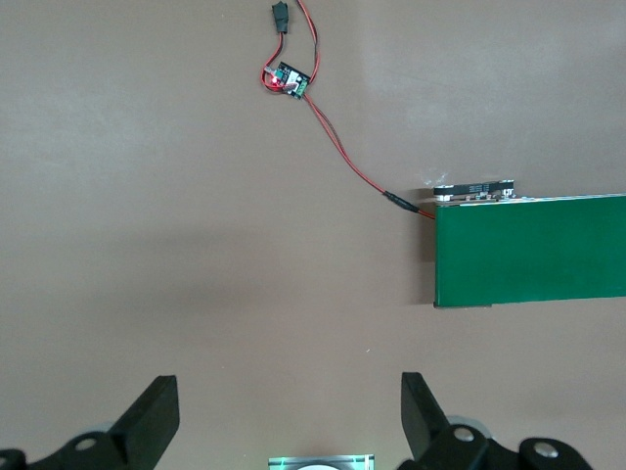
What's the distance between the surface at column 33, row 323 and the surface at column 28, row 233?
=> The distance is about 0.159 m.
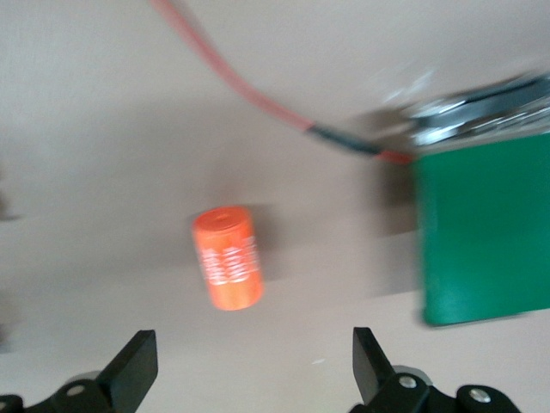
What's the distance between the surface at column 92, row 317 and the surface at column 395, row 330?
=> The distance is about 0.329 m.
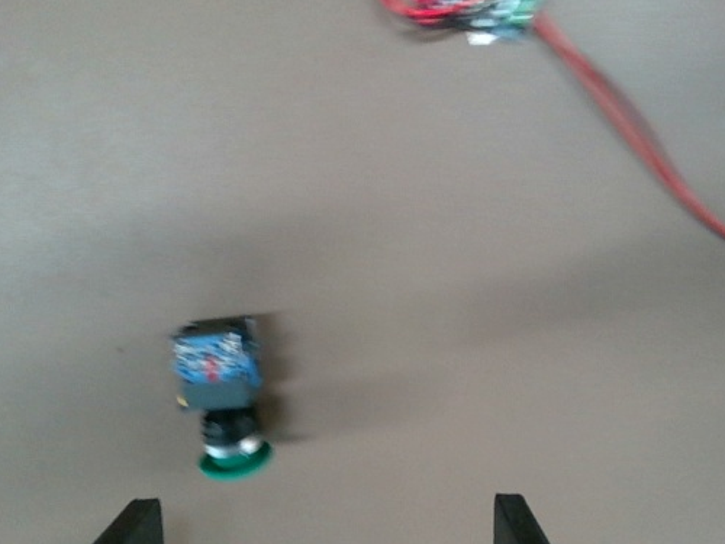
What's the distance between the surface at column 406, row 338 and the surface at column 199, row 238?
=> The distance is about 0.117 m.
